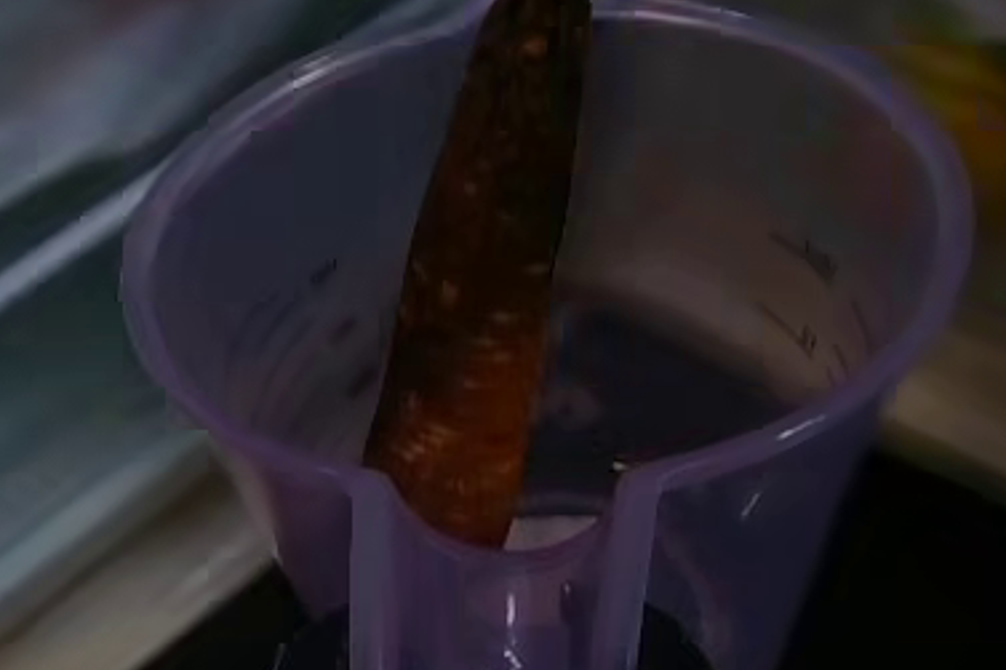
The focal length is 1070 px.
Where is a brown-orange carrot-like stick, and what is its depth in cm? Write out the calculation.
Pixel: (470, 337)
Endpoints: (424, 195), (563, 221)
Apparent size = sqrt((563 - 424)^2 + (221 - 195)^2) = 141 px
True size: about 1.6 cm
Depth = focal length * true size / apparent size = 1070 * 1.6 / 141 = 12.1 cm
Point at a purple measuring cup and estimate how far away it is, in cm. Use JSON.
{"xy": [767, 249], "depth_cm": 14.6}
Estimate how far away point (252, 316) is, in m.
0.144
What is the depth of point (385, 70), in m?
0.133
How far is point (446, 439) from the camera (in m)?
0.127
